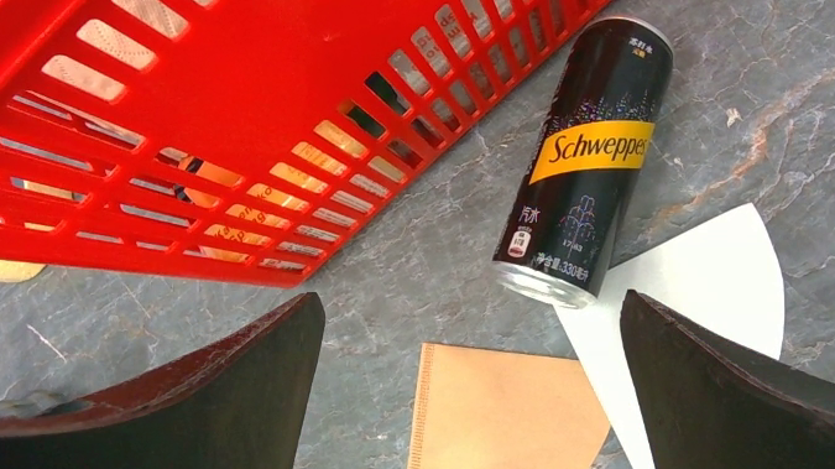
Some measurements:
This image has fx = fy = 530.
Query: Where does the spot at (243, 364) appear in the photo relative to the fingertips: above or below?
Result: In the photo, the spot at (243, 364) is below the fingertips.
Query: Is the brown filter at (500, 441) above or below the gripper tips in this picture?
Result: In the picture, the brown filter at (500, 441) is below the gripper tips.
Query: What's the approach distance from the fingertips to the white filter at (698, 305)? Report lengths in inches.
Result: 2.6 in ahead.
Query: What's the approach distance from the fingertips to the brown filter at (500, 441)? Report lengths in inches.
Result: 0.7 in ahead.
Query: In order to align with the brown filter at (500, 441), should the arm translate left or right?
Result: Hmm, right.
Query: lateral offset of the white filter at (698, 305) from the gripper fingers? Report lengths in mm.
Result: Maybe 116 mm right.
